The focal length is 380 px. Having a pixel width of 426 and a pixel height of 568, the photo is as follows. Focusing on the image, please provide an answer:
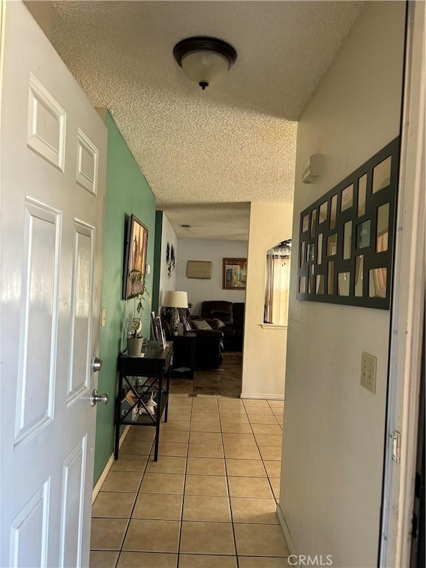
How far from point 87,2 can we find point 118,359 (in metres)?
2.34

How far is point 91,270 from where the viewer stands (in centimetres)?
145

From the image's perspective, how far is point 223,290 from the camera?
8.55 metres

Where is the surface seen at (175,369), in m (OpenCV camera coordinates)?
(-0.56, 1.28, 5.62)

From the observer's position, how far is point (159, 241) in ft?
17.5

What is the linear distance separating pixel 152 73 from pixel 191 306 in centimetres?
658

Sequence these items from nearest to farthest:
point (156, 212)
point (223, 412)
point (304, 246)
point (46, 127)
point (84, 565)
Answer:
point (46, 127), point (84, 565), point (304, 246), point (223, 412), point (156, 212)

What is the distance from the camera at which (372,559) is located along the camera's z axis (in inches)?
43.4

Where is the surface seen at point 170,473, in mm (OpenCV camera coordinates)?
(-314, 1387, 2764)

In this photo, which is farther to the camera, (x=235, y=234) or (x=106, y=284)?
(x=235, y=234)

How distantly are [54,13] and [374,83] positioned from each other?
3.96 ft

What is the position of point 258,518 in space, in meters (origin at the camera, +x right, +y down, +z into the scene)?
(0.27, 1.40, 2.26)

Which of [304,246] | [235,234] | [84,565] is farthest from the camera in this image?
[235,234]

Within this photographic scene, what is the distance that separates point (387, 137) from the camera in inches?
43.9

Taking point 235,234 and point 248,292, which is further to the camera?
point 235,234

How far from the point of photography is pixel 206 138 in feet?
8.64

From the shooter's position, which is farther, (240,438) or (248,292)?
(248,292)

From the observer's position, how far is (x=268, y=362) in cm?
475

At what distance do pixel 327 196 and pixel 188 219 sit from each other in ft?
14.9

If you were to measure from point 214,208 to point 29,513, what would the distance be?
14.4 feet

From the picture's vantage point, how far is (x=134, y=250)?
127 inches

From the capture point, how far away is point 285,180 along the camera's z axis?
365 cm

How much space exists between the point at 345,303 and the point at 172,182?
2894 millimetres
